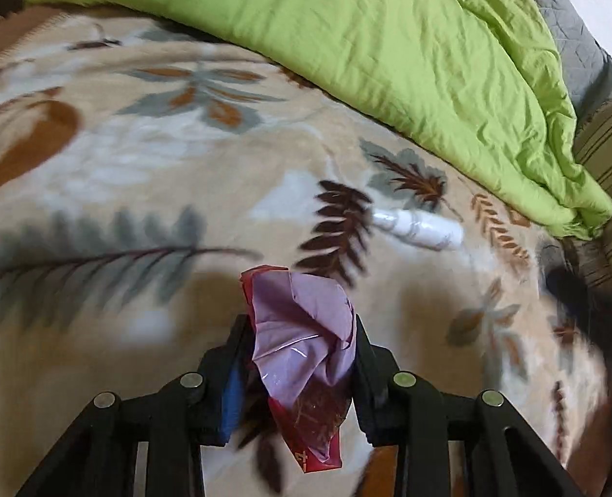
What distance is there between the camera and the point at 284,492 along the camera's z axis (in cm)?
10.9

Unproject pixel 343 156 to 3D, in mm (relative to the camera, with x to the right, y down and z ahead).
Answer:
(37, -90, 281)

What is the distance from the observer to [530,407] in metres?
0.223

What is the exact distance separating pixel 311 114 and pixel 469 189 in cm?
27.6

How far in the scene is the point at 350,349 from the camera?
95 millimetres

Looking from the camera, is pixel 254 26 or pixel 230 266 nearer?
pixel 230 266

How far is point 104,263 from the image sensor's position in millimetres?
130

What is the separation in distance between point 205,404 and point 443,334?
8.26 inches

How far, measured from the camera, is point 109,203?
14.7 cm

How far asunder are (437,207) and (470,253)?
2.59 inches

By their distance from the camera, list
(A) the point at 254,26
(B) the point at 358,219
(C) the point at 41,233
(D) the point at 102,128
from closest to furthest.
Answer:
(C) the point at 41,233 < (D) the point at 102,128 < (B) the point at 358,219 < (A) the point at 254,26

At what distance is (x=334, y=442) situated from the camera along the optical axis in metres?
0.087

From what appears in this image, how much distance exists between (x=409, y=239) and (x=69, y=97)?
314mm

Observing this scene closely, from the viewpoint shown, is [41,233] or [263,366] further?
[41,233]

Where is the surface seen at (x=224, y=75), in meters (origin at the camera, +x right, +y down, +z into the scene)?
(-0.084, -0.181, 0.267)

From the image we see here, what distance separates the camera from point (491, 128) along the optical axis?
0.437 metres

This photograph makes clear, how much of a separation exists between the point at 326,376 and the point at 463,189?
1.314 ft

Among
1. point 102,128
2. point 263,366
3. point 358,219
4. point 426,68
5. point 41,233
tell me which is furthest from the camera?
point 426,68

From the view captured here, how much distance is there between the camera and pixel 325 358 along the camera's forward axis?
0.094 m

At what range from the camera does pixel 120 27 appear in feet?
0.786

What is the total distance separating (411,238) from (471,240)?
129mm

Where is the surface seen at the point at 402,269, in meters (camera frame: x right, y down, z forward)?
(0.080, 0.018, 0.237)

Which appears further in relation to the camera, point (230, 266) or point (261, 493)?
point (230, 266)
